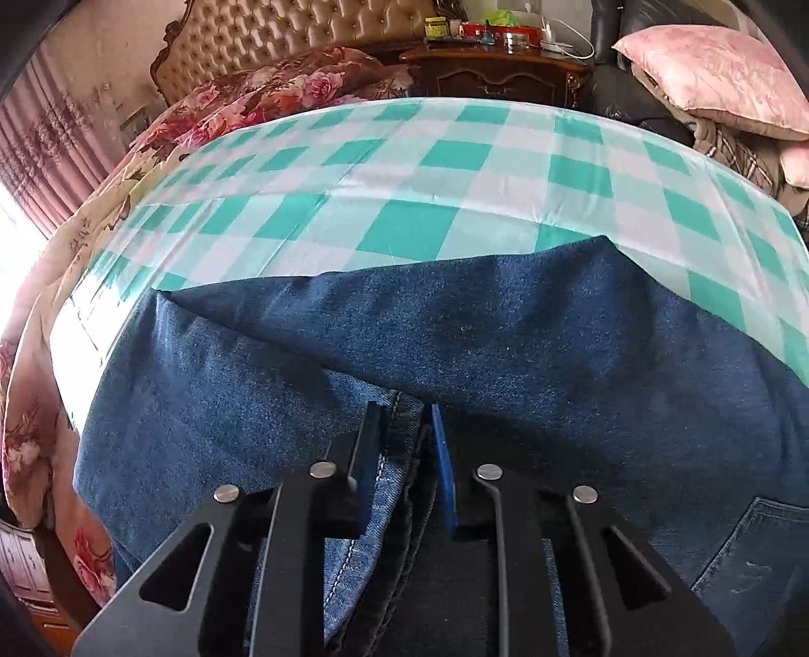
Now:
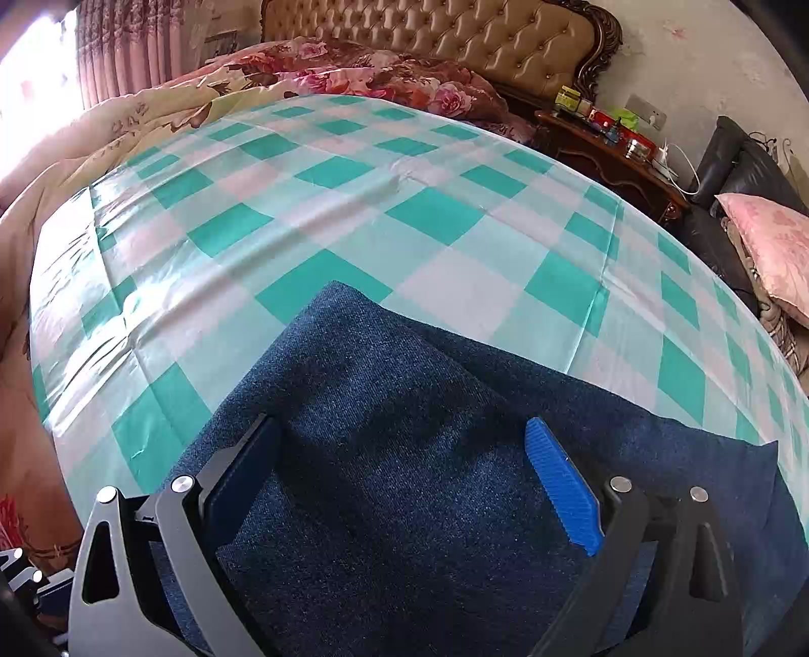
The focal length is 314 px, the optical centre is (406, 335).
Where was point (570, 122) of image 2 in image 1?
[444, 47]
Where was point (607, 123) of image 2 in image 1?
[478, 30]
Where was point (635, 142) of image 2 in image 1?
[510, 34]
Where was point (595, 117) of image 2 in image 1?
[465, 31]
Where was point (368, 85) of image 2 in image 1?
[243, 114]
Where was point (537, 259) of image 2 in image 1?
[277, 207]
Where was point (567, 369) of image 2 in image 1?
[261, 275]
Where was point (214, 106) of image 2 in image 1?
[132, 196]
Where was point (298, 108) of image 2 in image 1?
[180, 173]
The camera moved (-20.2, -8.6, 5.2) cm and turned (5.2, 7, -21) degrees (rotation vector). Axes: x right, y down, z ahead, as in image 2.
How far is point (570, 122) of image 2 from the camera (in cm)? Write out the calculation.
In image 1: (444, 47)
Lens distortion: too large to triangulate
Estimated depth ≈ 74.2 cm
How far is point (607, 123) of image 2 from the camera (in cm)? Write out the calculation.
In image 1: (478, 30)
Lens distortion: too large to triangulate
Estimated depth ≈ 73.6 cm
